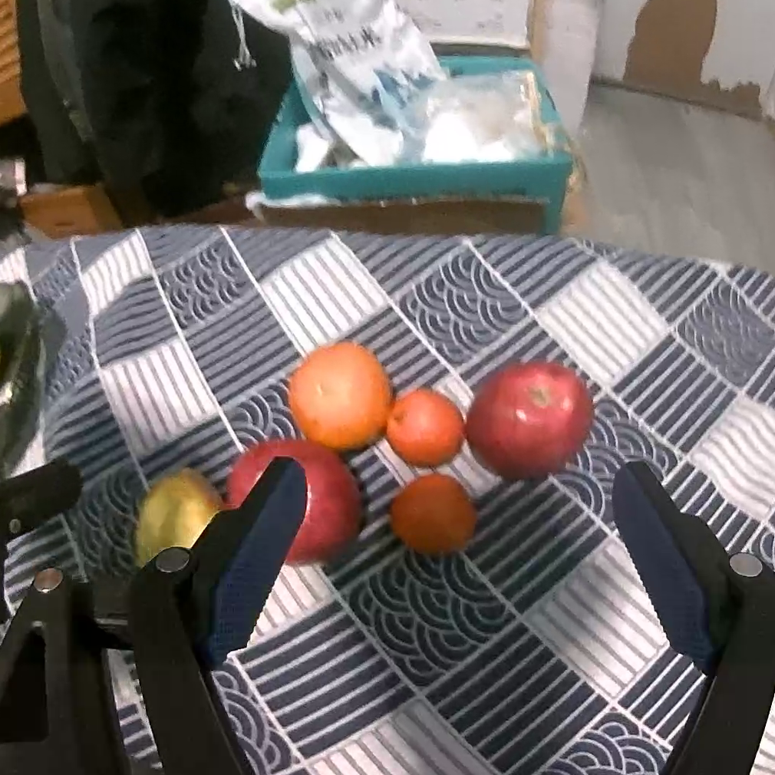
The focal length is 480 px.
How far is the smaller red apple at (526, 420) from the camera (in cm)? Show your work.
Real span: about 7.0 cm
Opposite edges: (466, 420), (591, 420)
Apparent span = 591 - 466 = 125 px
Depth = focal length * real span / apparent span = 480 * 7.0 / 125 = 26.9 cm
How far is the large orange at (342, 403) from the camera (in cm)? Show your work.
Real span: about 6.1 cm
Opposite edges: (320, 349), (361, 447)
Apparent span = sqrt((361 - 320)^2 + (447 - 349)^2) = 106 px
Depth = focal length * real span / apparent span = 480 * 6.1 / 106 = 27.6 cm
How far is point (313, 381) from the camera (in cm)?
25.8
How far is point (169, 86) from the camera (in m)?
0.50
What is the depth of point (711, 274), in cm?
33.9
